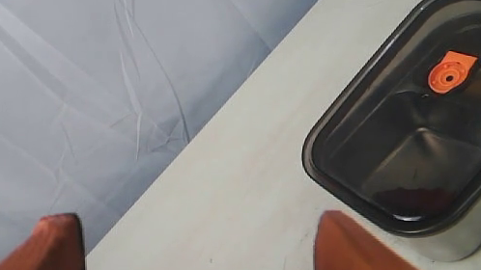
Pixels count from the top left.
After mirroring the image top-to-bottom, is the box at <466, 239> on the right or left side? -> Right
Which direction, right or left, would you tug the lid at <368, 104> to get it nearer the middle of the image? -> Left
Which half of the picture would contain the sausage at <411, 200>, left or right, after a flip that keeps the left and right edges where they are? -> Right
